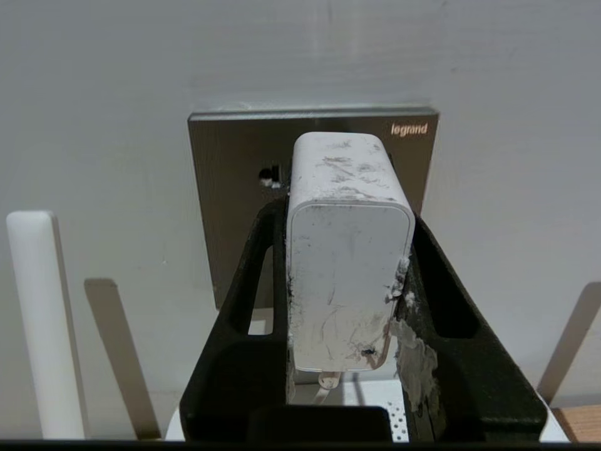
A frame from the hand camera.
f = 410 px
Taking its longest dimension, the adapter at (347,250) measures about 0.077 meters.
Side to side, the width of the adapter at (347,250) is about 0.033 meters.
The camera sees the wall socket at (226,188) at a depth of 0.156 meters.
